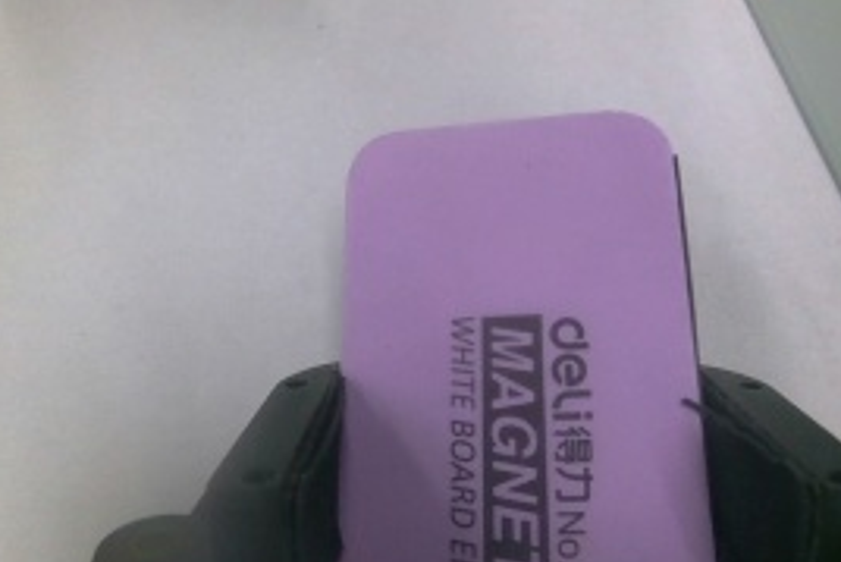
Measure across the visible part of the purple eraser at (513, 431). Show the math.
Physical size ≈ 4.2 cm
Edges: (346, 431), (698, 431)
Size in the image = 698 - 346 = 352 px
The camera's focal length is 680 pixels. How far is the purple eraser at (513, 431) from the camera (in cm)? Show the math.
Distance = focal length × physical size / size in the image = 680 × 4.2 / 352 = 8.1 cm
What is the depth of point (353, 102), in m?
0.152
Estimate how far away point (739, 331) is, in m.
0.129
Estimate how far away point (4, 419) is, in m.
0.133
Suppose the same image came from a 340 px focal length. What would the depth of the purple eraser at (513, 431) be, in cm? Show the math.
Distance = focal length × physical size / size in the image = 340 × 4.2 / 352 = 4.1 cm
